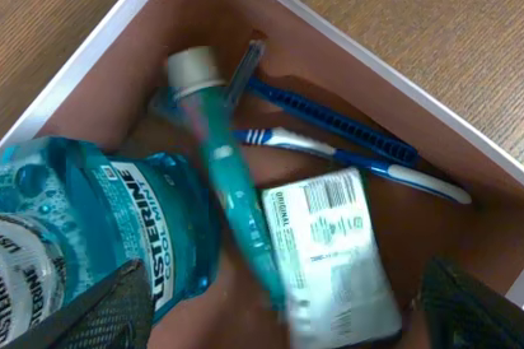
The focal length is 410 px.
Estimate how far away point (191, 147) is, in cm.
24.9
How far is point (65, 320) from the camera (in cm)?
6.5
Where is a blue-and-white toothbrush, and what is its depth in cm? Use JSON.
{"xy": [274, 138], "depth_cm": 23.5}
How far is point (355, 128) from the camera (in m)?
0.240
